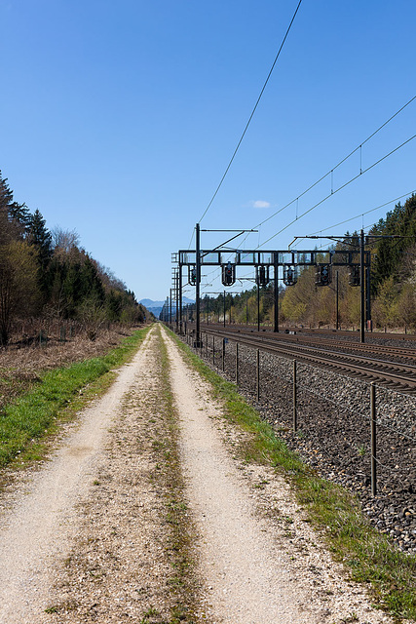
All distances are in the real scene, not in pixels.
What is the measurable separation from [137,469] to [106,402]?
6554 mm

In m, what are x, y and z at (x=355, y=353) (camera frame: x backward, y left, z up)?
(-24.33, -7.24, -2.04)

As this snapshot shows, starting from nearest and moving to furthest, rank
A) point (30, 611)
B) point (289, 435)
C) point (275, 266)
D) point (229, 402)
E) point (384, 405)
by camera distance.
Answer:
1. point (30, 611)
2. point (289, 435)
3. point (384, 405)
4. point (229, 402)
5. point (275, 266)

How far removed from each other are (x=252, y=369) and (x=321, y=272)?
21.3m

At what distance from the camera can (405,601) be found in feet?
13.4

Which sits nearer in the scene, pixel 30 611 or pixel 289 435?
pixel 30 611

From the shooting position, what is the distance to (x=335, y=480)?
7.33m

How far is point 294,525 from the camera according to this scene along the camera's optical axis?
5.71 metres

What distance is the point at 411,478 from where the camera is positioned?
23.2ft

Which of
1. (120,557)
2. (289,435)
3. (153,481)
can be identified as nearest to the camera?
(120,557)

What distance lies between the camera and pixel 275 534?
17.9 ft

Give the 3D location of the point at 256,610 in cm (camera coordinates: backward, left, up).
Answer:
(-396, -39, -239)

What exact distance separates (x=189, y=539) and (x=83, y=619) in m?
1.66

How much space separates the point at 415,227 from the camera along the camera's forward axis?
206 feet

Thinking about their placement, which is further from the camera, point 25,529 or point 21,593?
point 25,529

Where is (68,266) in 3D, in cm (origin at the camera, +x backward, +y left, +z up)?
(-6394, 1801, 586)

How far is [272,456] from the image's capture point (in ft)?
28.1

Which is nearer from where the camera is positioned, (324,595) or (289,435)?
(324,595)

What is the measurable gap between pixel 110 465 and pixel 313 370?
11.5 meters

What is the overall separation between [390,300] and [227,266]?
2808cm

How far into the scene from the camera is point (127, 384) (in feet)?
58.4

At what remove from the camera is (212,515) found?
599 centimetres

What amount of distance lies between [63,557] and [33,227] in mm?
72002
